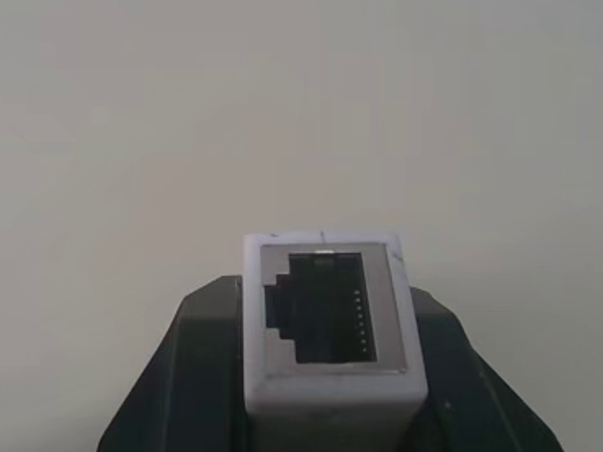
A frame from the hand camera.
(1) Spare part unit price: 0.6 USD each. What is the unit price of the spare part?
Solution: 0.6 USD
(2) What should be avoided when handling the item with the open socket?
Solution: touching the metal contacts inside
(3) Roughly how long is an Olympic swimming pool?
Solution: An Olympic swimming pool is 50 metres long.
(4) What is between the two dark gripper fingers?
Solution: a white network coupler
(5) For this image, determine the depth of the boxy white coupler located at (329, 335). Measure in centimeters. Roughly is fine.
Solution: 7 centimeters
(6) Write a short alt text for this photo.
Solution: A small white coupler with an open socket is held by a dark gripper against a plain pale background.
